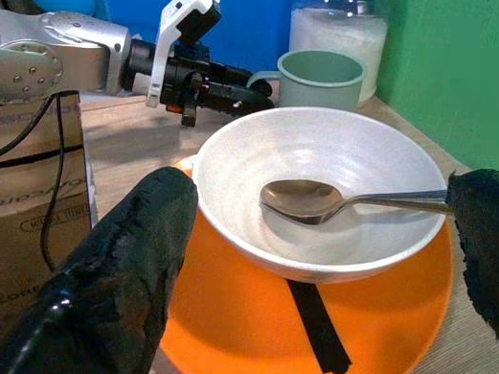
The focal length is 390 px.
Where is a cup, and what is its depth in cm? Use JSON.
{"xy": [333, 87], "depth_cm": 33.8}
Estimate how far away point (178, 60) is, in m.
0.33
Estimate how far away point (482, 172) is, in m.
0.09
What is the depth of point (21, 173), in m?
0.65
